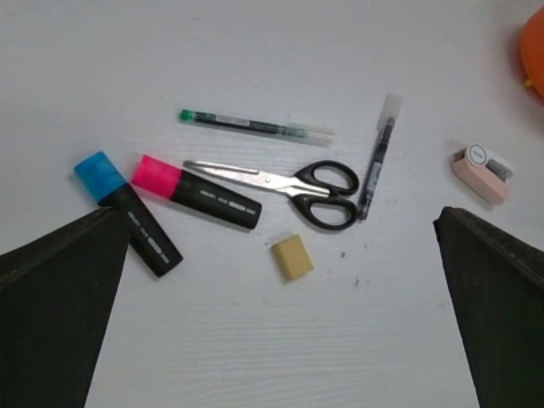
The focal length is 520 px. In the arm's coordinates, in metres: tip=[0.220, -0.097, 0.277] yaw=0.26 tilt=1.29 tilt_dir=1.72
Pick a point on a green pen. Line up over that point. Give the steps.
Green pen: at (303, 134)
Where the gripper would land: (161, 311)
Error right in the picture ≈ 0.111 m
Error up in the picture ≈ 0.161 m
Picture right, in the arm's axes = (cos(yaw), sin(yaw)) = (cos(0.26), sin(0.26)) = (0.966, 0.257)
Picture up, in the arm's axes = (-sin(yaw), cos(yaw)) = (-0.257, 0.966)
Move = error right * picture right + error up * picture up = 0.111 * (0.966, 0.257) + 0.161 * (-0.257, 0.966) = (0.066, 0.184) m
Goal = tip + move = (0.220, -0.097) + (0.066, 0.184) = (0.286, 0.087) m
Length of the move = sqrt(0.066^2 + 0.184^2) = 0.195 m
Lined up before moving (within 0.02 m)? 0.195 >= 0.02, so no
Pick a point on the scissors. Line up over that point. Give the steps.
Scissors: at (308, 192)
Where the gripper would land: (161, 311)
Error right in the picture ≈ 0.116 m
Error up in the picture ≈ 0.105 m
Picture right, in the arm's axes = (cos(yaw), sin(yaw)) = (cos(0.26), sin(0.26)) = (0.966, 0.257)
Picture up, in the arm's axes = (-sin(yaw), cos(yaw)) = (-0.257, 0.966)
Move = error right * picture right + error up * picture up = 0.116 * (0.966, 0.257) + 0.105 * (-0.257, 0.966) = (0.085, 0.131) m
Goal = tip + move = (0.220, -0.097) + (0.085, 0.131) = (0.305, 0.034) m
Length of the move = sqrt(0.085^2 + 0.131^2) = 0.156 m
Lined up before moving (within 0.02 m)? 0.156 >= 0.02, so no
